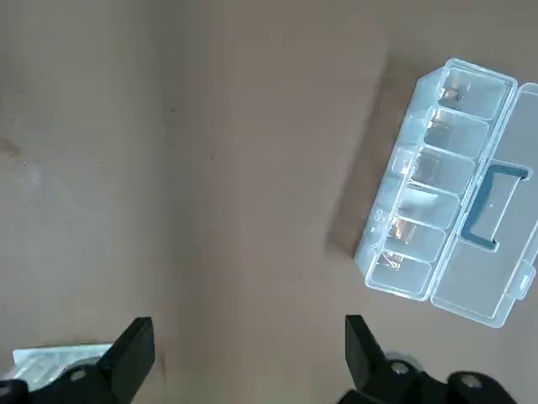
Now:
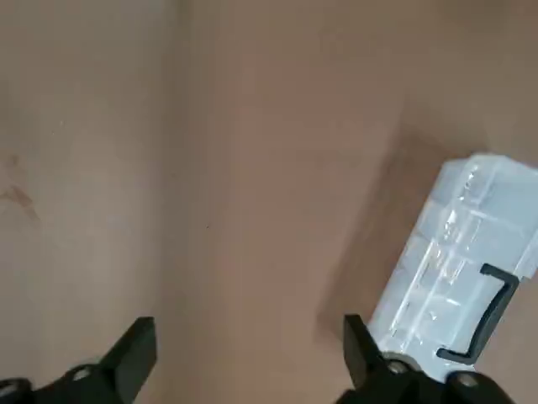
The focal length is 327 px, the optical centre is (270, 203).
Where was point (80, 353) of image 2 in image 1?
[90, 301]
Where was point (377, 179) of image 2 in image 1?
[364, 100]
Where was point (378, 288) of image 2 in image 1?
[370, 198]
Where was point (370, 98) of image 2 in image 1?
[353, 24]
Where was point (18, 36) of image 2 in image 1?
out of view
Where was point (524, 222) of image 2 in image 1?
[488, 118]
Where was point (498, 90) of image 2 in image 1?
[460, 13]
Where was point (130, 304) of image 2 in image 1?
[139, 243]
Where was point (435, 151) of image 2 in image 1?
[410, 70]
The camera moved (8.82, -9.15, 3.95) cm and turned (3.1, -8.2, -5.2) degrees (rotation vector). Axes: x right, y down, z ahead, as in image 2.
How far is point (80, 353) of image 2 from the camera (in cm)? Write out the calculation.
Match in image 1: (90, 301)
Lens distortion: small
With the camera's turn undone = (90, 301) rotated by (-3.1, 8.2, 5.2) degrees = (136, 299)
Disparity in x = 136 - 80 = 56 px
Pixels from centre = 136 - 270 = -134 px
Depth = (focal length * move right - pixels from centre * move ahead) / disparity = (327 * 8.82 - (-134) * 3.95) / 56 = (2884.14 - (-529.3)) / 56 = 3413.44 / 56 = 61.0 cm
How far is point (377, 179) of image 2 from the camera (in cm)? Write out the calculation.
Match in image 1: (364, 100)
Lens distortion: small
With the camera's turn undone = (364, 100) rotated by (-3.1, 8.2, 5.2) degrees = (424, 125)
Disparity in y = 125 - 179 = -54 px
Pixels from centre = 125 - 203 = -78 px
Depth = (focal length * move down - pixels from centre * move ahead) / disparity = (327 * (-9.15) - (-78) * 3.95) / (-54) = (-2992.05 - (-308.1)) / (-54) = -2683.95 / (-54) = 49.7 cm
